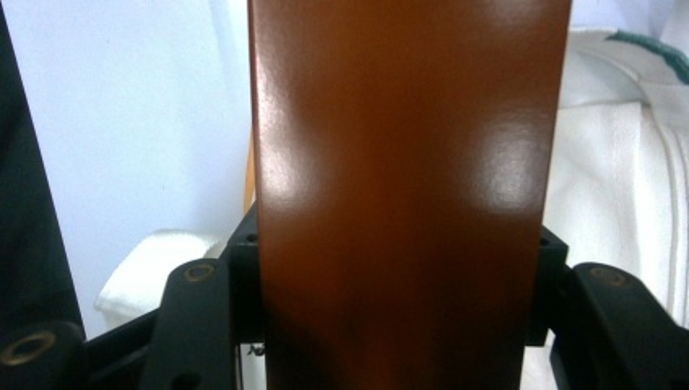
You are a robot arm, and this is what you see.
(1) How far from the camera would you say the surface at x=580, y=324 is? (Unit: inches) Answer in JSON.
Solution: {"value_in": 2.6}
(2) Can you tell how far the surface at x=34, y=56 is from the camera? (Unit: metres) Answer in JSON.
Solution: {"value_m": 0.232}
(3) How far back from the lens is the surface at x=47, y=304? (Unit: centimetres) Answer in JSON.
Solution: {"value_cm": 36.0}
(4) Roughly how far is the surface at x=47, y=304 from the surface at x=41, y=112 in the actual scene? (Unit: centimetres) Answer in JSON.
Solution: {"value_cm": 23.3}
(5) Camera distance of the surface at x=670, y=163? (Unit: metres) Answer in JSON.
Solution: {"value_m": 0.175}
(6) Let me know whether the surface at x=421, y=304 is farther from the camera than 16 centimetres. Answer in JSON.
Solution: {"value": false}
